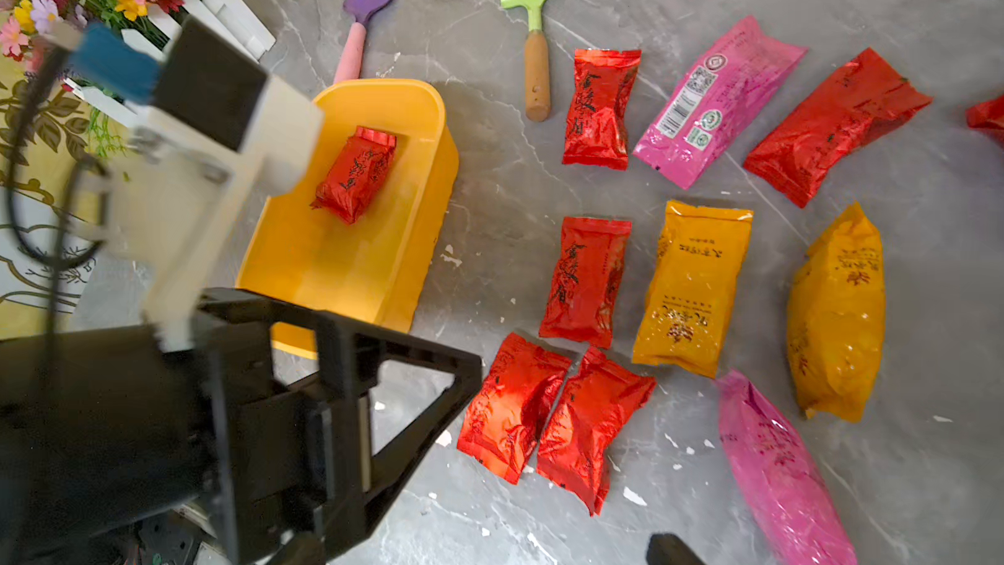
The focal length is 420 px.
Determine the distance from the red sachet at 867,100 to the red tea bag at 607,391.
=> 247 millimeters
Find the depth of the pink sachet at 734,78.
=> 305 millimeters
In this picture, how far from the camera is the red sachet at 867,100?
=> 275 millimeters
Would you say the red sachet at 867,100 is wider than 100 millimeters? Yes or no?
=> No
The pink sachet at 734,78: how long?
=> 129 millimeters
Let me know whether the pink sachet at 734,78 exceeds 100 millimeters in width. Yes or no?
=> No
